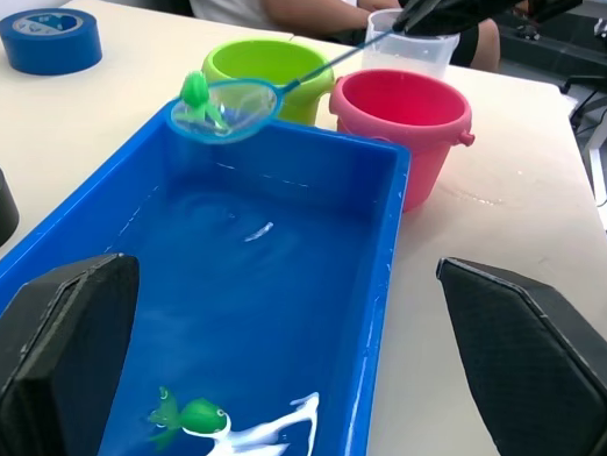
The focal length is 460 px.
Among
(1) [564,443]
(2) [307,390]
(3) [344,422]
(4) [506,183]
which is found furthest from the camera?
(4) [506,183]

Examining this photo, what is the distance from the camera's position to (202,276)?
29.8cm

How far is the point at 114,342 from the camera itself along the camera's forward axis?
3.08 inches

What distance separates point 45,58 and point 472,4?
1.568 ft

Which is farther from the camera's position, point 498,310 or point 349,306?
point 349,306

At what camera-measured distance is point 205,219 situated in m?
0.34

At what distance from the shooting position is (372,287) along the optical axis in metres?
0.22

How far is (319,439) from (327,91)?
10.03 inches

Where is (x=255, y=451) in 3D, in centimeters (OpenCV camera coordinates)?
(-2.2, 10.2, 20.5)

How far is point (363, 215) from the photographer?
0.35m

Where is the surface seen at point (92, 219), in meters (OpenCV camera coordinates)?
(-0.125, -0.005, 0.265)

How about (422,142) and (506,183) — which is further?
(506,183)

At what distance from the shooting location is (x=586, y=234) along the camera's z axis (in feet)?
1.33

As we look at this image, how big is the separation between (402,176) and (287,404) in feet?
0.52

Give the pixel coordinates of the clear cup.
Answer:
(405, 41)

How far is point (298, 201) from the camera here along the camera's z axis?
0.36m

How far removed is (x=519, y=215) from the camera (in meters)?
0.41

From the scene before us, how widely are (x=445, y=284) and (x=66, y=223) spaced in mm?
214
